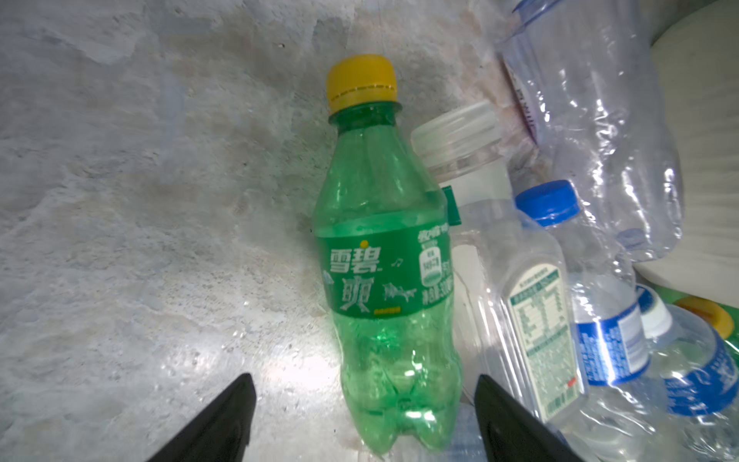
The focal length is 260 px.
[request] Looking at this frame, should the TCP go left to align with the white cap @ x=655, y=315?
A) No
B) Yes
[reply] A)
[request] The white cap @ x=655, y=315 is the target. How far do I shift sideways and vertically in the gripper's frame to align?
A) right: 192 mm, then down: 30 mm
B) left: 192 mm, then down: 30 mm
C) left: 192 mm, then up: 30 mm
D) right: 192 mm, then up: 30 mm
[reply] A)
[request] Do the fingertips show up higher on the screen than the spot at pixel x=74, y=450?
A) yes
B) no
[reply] A)
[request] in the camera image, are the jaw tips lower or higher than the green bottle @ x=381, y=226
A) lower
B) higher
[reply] A)
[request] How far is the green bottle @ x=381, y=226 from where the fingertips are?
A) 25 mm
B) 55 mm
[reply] B)
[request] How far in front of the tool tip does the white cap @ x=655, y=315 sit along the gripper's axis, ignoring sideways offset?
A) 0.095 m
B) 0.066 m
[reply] B)
